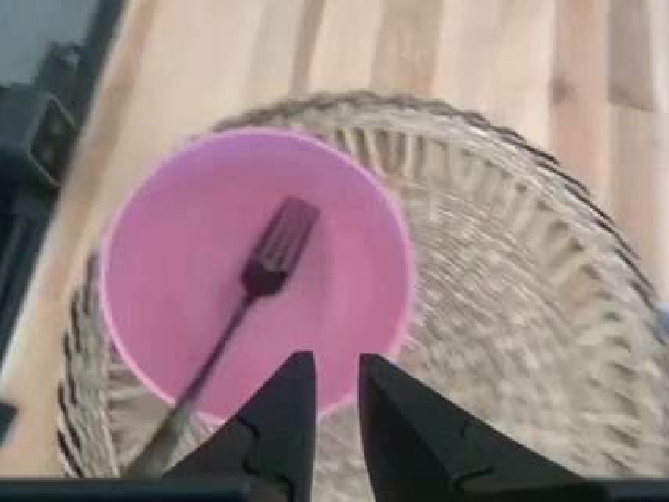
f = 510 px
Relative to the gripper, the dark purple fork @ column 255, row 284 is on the left.
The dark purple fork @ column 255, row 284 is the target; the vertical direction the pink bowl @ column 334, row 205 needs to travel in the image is down.
